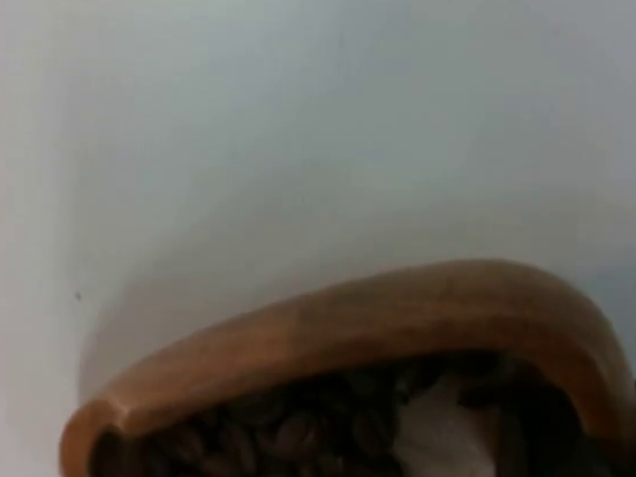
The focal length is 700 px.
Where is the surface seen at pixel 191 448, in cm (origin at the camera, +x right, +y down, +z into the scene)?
(-2.1, 3.6, 12.0)

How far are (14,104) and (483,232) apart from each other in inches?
3.38

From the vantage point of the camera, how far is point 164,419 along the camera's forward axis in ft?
0.363

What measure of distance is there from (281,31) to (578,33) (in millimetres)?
49

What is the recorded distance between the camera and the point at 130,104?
123 millimetres

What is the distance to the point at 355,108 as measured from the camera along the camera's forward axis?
0.121 m

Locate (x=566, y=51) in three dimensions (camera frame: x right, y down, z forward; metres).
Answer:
(0.041, -0.031, 0.117)

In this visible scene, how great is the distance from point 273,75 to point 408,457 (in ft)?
0.228

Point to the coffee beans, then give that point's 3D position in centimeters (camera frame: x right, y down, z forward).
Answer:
(285,437), at (-0.5, 3.3, 11.7)

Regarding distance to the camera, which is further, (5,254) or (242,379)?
(5,254)

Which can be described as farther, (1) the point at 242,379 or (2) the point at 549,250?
(2) the point at 549,250

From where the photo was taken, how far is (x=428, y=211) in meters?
0.125

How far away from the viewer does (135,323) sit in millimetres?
134

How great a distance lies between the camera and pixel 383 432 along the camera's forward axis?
11.8 cm

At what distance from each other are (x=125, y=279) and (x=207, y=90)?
0.127 feet

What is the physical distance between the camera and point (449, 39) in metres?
0.117

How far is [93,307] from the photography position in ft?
0.439
